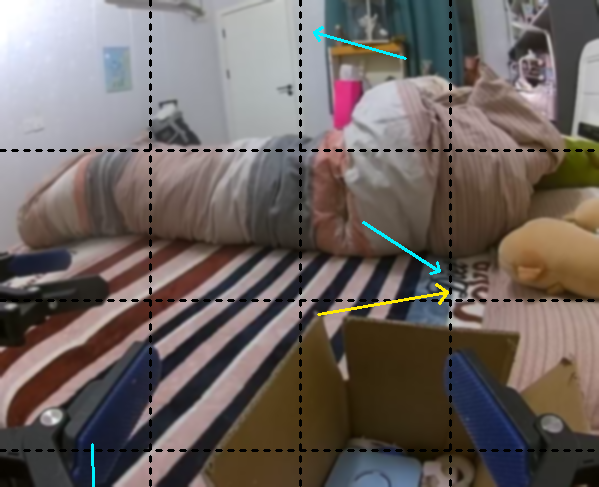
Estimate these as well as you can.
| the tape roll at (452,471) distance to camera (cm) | 23.0 |
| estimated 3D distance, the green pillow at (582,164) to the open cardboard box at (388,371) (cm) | 73.3 |
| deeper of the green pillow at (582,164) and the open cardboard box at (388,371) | green pillow |
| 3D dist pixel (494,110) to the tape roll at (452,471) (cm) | 64.3 |
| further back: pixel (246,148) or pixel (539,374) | pixel (246,148) |
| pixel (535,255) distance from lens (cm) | 37.9 |
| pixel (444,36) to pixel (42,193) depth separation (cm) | 137.7 |
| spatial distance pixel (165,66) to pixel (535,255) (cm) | 327.7 |
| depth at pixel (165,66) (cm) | 271.5 |
